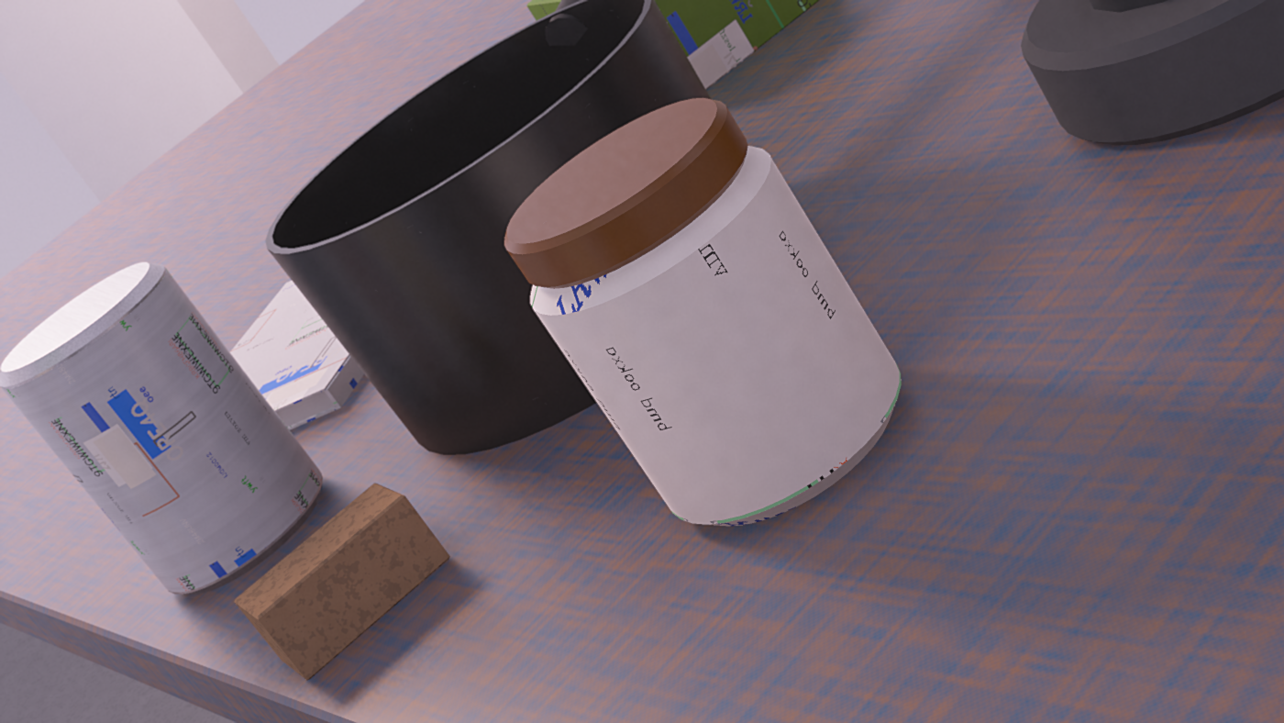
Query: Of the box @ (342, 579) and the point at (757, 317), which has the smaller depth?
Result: The point at (757, 317).
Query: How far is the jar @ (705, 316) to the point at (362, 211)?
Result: About 12.3 inches.
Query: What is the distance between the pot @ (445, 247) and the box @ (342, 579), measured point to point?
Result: About 4.6 inches.
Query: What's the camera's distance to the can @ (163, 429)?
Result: About 27.3 inches.
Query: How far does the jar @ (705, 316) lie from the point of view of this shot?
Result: About 19.4 inches.
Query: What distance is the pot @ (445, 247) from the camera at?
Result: About 25.2 inches.
